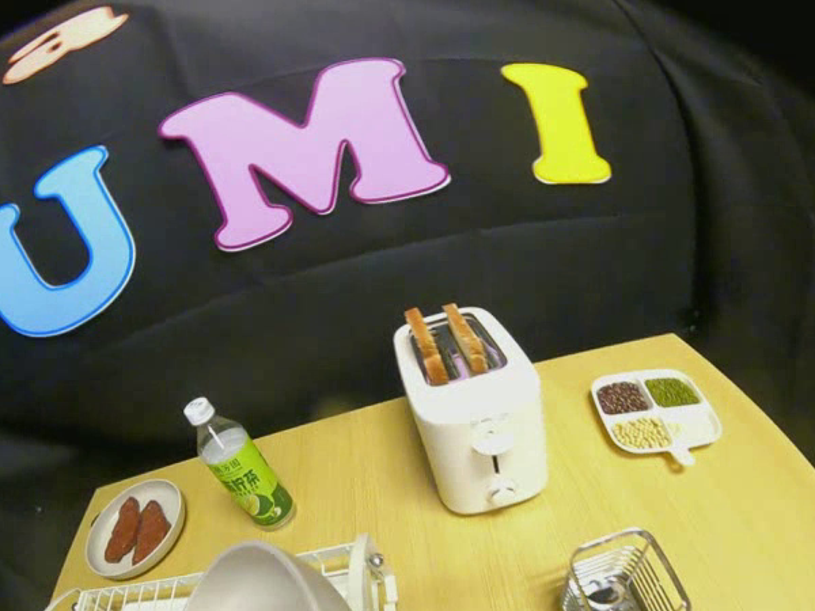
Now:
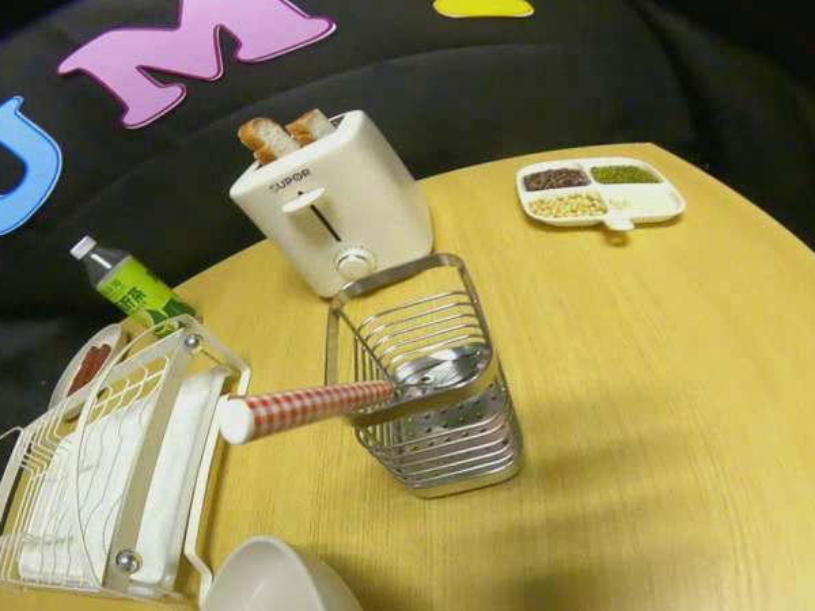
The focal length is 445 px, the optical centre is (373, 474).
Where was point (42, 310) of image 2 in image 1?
[55, 432]
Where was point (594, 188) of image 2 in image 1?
[656, 412]
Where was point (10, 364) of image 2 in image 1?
[7, 483]
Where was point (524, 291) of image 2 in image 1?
[624, 518]
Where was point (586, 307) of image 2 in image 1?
[670, 533]
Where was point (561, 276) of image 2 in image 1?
[647, 504]
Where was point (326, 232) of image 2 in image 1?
[491, 466]
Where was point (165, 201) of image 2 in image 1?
[235, 353]
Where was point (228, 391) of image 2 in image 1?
[376, 596]
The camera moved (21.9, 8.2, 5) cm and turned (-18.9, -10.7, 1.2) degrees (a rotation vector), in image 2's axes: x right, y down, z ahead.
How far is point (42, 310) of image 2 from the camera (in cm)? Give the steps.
Same point in image 1: (55, 432)
Lens distortion: too large to triangulate
Depth: about 65.8 cm
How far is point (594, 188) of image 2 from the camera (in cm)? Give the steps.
Same point in image 1: (656, 412)
Lens distortion: too large to triangulate
Depth: about 29.5 cm
